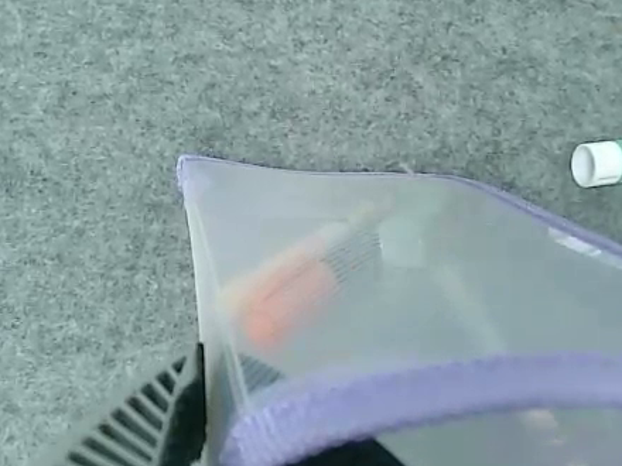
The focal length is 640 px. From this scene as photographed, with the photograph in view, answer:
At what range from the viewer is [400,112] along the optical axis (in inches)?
12.26

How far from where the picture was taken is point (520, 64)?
0.325 meters

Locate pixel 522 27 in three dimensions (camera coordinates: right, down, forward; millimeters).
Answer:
(104, -101, 331)

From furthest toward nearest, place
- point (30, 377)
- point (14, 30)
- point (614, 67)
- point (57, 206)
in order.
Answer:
1. point (614, 67)
2. point (14, 30)
3. point (57, 206)
4. point (30, 377)

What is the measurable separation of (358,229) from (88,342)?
125 mm

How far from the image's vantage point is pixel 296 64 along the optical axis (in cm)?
31.3

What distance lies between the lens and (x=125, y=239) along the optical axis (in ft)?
0.919

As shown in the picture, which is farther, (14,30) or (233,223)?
(14,30)

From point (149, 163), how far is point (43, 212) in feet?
0.172

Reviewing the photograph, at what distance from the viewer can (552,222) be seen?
297 millimetres

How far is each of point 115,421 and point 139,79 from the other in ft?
0.747

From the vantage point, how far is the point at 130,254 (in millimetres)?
278

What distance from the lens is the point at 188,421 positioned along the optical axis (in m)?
0.117

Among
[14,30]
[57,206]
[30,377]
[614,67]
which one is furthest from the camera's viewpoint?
[614,67]

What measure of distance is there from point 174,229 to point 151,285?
28 mm

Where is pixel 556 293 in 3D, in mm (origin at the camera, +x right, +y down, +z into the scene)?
(99, 25, 269)

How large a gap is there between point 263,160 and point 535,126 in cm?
13.0

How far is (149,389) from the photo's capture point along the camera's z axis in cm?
11.8

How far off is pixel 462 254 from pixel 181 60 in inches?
6.27

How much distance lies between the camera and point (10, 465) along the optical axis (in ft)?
0.819

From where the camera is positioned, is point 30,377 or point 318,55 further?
point 318,55

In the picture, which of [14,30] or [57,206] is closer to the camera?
[57,206]

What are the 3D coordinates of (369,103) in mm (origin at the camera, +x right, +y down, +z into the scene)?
(28, -62, 311)
